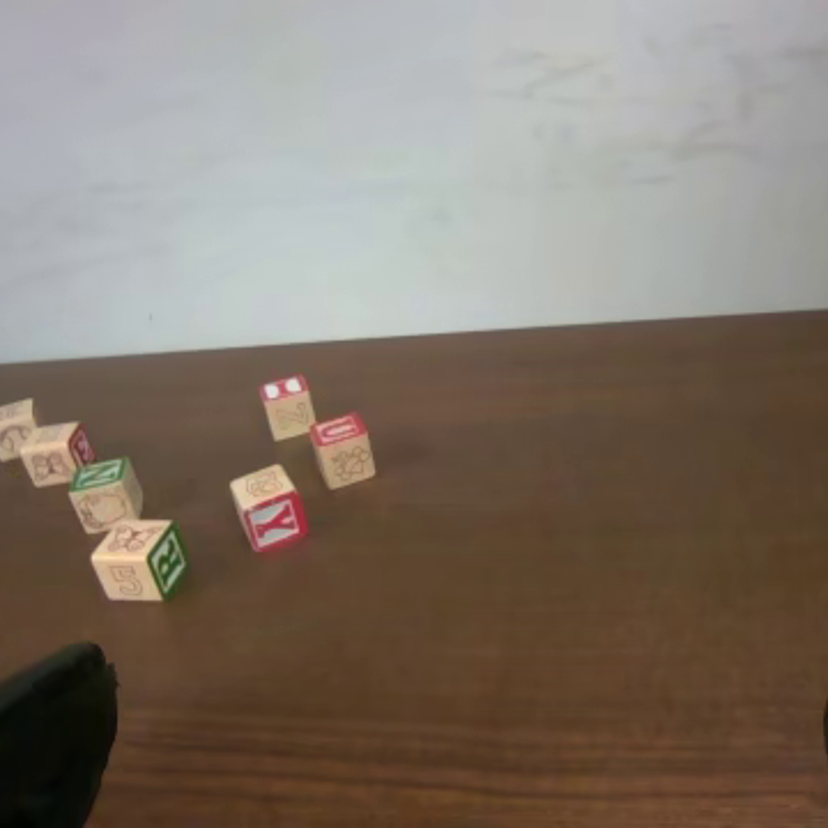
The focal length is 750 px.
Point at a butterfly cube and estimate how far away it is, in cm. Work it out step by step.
Location: (139, 560)
Edge pixels: (140, 520), (140, 599)
Size in the image = 599 − 520 = 79 px
Actual size ≈ 3.9 cm
Distance = focal length × actual size ÷ size in the image = 750 × 3.9 ÷ 79 = 37.0 cm
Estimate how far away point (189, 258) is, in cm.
62.5
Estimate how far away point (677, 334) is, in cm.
58.9
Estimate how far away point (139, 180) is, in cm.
59.5
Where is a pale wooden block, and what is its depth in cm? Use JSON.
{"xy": [102, 486], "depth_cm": 42.5}
